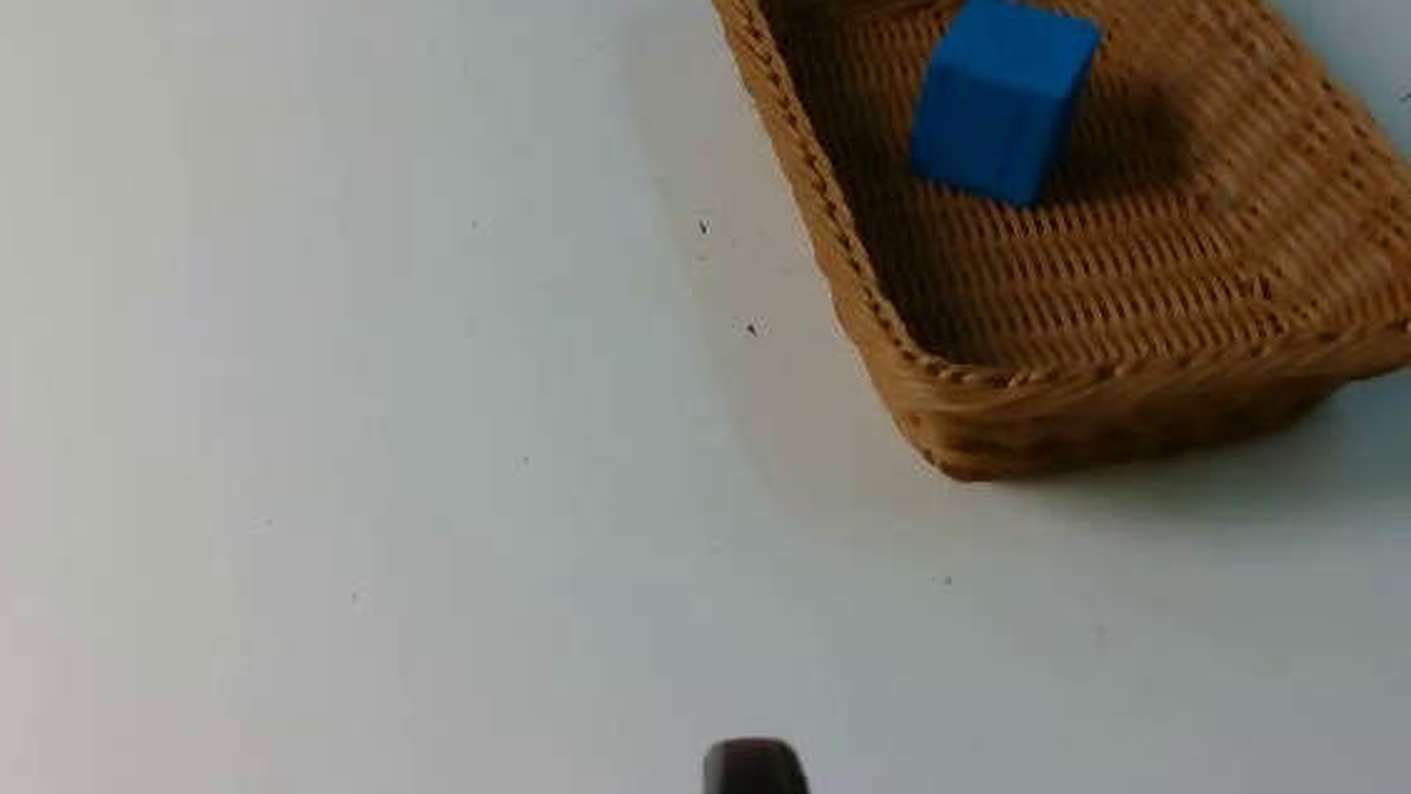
Q1. How wide is the blue cube at (x=1007, y=66), so I know how far to open the claw?
A1. 5.2 centimeters.

Q2. Need depth of the blue cube at (x=1007, y=66) from the camera.
A2. 54.2 centimeters.

